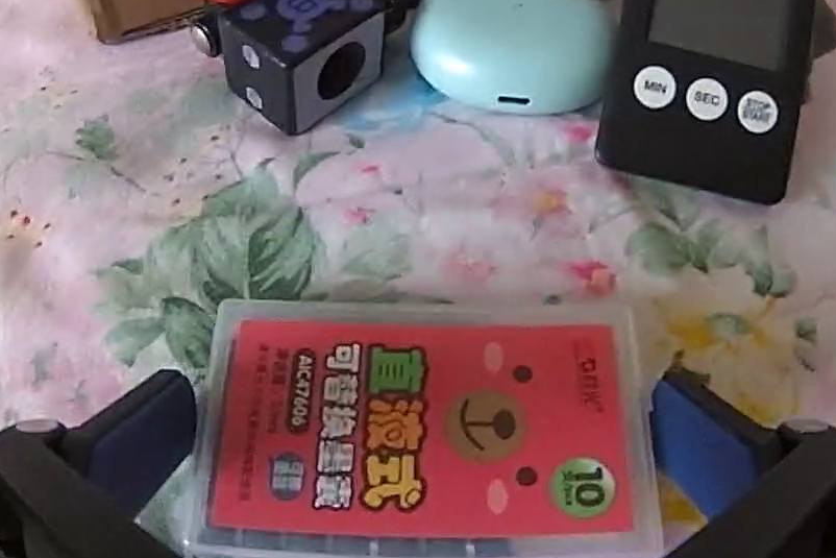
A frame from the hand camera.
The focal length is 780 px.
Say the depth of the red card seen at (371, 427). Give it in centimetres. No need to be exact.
Approx. 14 centimetres.

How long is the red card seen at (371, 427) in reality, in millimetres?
Approx. 78 millimetres.

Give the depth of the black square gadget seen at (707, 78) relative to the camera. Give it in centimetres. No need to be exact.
Approx. 19 centimetres.

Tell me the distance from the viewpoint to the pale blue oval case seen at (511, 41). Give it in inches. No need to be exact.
Approx. 8 inches.

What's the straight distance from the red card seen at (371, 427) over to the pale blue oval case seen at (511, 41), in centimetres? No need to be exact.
Approx. 11 centimetres.

